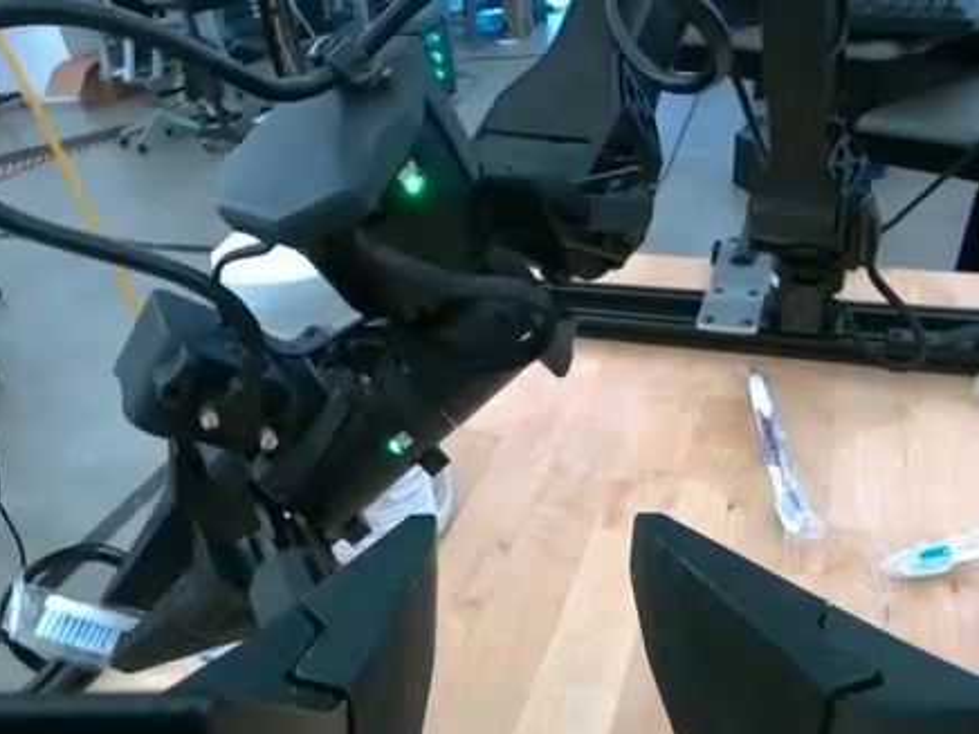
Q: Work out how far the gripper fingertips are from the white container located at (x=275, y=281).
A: About 11.3 in
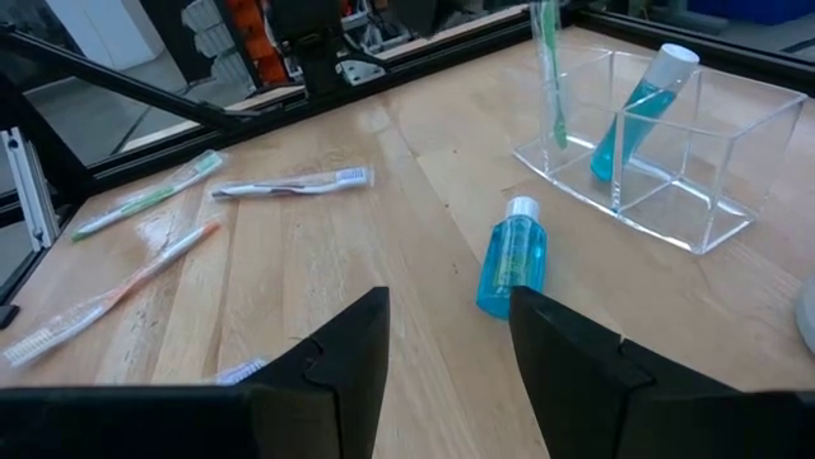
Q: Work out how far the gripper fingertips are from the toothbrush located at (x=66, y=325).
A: About 14.4 in
